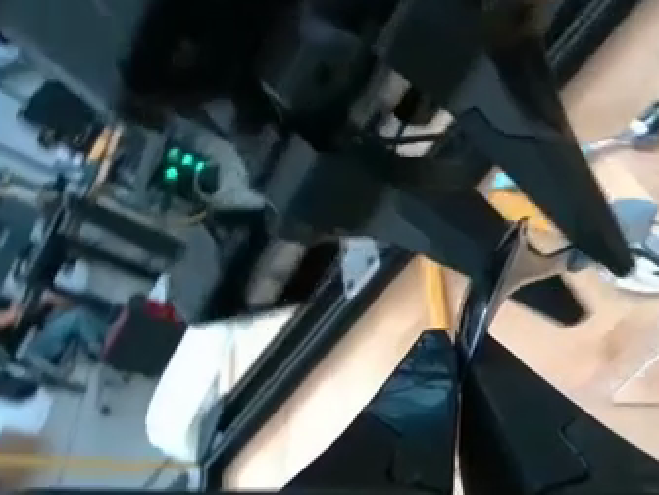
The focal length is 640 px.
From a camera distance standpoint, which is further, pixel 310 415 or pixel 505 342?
pixel 310 415

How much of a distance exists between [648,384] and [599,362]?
0.118ft

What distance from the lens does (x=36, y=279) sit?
12.702 feet

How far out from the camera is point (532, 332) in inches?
15.92

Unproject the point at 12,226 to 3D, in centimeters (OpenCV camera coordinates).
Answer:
(-183.5, -12.0, 391.8)

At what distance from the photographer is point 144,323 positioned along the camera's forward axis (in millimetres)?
3908

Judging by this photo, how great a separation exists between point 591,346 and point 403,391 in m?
0.317

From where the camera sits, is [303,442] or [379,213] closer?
[379,213]

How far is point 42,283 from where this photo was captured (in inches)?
153.55

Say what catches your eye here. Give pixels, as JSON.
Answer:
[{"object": "spoon", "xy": [483, 291]}]

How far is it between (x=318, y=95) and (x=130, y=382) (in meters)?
4.350

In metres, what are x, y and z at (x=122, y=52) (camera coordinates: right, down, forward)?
(-0.042, -0.040, 0.136)

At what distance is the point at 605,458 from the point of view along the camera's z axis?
0.060 metres

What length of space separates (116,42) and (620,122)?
370mm

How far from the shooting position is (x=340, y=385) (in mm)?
593

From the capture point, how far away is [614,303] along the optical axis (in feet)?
1.166

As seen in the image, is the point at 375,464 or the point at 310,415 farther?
the point at 310,415

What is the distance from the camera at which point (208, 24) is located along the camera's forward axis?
0.145 meters
